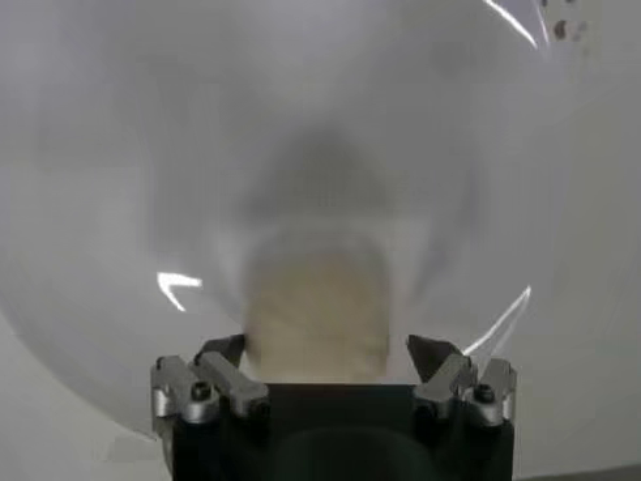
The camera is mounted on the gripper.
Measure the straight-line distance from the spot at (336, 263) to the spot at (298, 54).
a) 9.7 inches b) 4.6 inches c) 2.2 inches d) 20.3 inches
b)
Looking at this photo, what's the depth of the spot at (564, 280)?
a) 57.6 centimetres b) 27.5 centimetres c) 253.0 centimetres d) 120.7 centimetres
b)
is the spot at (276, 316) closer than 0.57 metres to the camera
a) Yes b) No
a)
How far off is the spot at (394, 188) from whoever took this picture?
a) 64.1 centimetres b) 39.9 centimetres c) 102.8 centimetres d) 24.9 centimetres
d)
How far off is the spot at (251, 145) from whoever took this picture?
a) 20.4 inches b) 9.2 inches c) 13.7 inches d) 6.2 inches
b)
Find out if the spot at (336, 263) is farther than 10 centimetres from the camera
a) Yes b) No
a)
